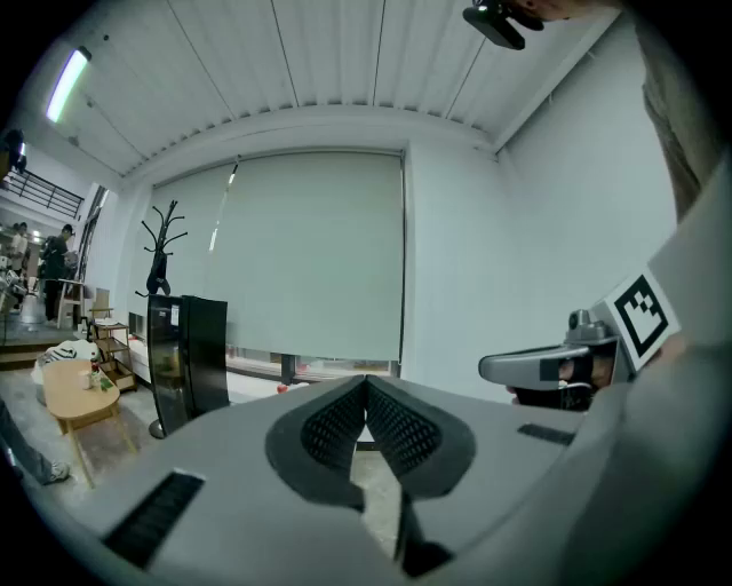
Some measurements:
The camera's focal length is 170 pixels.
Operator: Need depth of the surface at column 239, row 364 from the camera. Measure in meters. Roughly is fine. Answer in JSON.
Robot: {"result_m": 1.4}
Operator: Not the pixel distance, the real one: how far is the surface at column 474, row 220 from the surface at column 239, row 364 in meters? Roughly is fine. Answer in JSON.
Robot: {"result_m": 2.5}
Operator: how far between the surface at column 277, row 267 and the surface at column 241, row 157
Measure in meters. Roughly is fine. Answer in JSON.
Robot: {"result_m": 1.4}
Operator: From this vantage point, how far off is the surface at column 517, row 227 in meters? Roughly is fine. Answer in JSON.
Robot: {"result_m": 1.2}
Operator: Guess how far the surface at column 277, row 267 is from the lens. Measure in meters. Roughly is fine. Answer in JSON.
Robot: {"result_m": 1.3}
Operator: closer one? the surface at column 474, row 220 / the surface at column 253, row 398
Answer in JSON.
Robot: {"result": "surface at column 253, row 398"}
